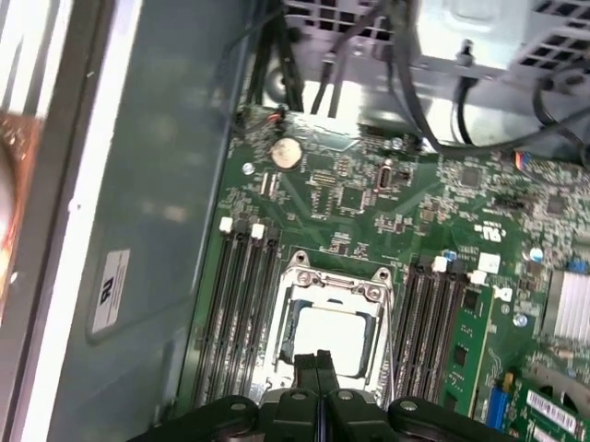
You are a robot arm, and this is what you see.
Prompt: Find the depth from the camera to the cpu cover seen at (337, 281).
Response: 23.6 centimeters

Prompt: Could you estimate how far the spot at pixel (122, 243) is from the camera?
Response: 13.8 centimeters

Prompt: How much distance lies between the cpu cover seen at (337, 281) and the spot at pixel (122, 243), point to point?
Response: 13.9 centimeters

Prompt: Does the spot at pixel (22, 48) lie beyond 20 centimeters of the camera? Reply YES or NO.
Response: YES

